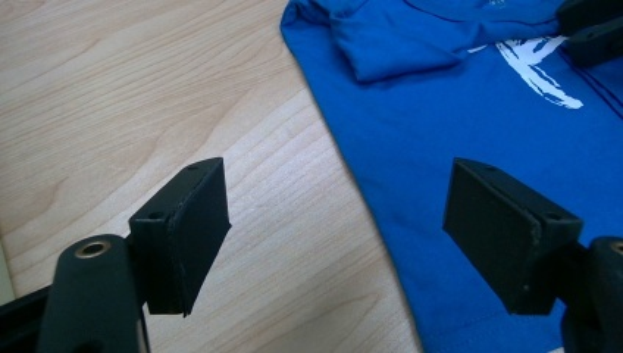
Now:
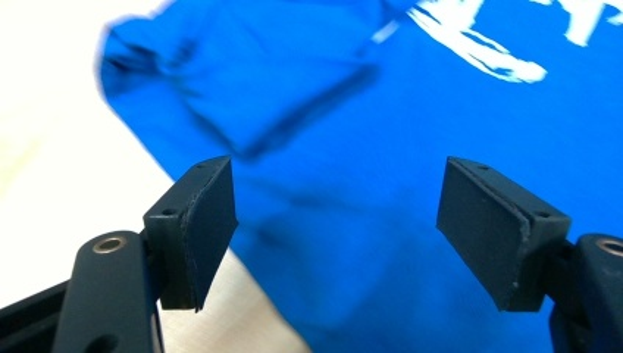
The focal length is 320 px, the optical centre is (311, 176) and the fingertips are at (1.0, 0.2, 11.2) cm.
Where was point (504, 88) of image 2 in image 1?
[551, 110]
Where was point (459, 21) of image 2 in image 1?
[531, 59]
